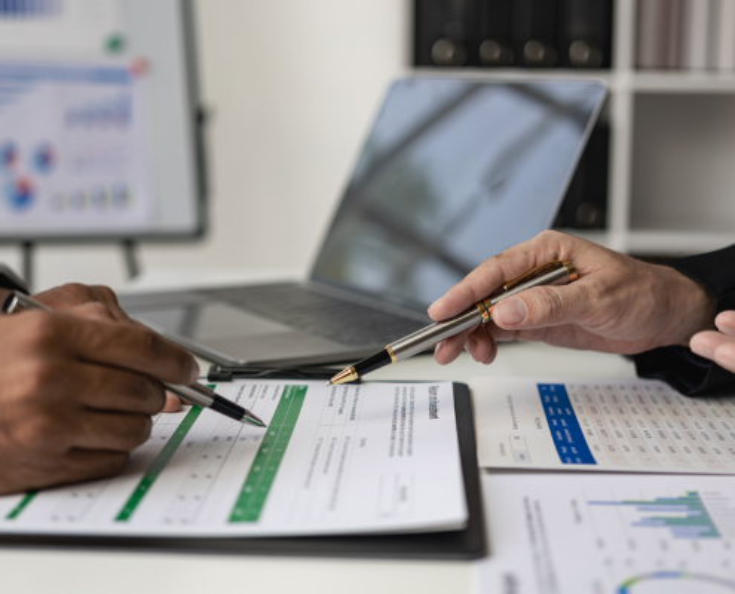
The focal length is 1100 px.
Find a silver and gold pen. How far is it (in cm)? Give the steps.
Position in the image: (458, 322)
Opposite edges: (327, 382), (570, 263)
Size in the image = sqrt((570 - 327)**2 + (382 - 263)**2) = 271 px
Real size ~ 15.0 cm
Distance = focal length * real size / size in the image = 1100 * 15.0 / 271 = 60.9 cm
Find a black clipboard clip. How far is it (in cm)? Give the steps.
Position in the image: (268, 373)
Opposite edges: (207, 373), (337, 370)
Size in the image = sqrt((337 - 207)**2 + (373 - 370)**2) = 130 px
Real size ~ 7.6 cm
Distance = focal length * real size / size in the image = 1100 * 7.6 / 130 = 64.3 cm
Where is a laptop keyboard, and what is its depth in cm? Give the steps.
Position in the image: (321, 314)
Opposite edges: (208, 291), (420, 327)
Size in the image = sqrt((420 - 208)**2 + (327 - 291)**2) = 215 px
Real size ~ 15.4 cm
Distance = focal length * real size / size in the image = 1100 * 15.4 / 215 = 78.8 cm
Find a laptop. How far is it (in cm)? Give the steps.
Position in the image: (401, 224)
Opposite edges: (210, 358), (597, 82)
Size in the image = sqrt((597 - 210)**2 + (358 - 82)**2) = 475 px
Real size ~ 35.4 cm
Distance = focal length * real size / size in the image = 1100 * 35.4 / 475 = 82.0 cm
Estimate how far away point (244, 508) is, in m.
0.495
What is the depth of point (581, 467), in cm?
53.4
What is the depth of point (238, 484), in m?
0.512
